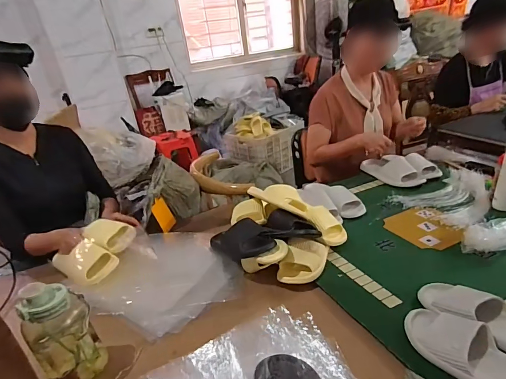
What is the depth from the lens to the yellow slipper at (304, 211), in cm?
98.7
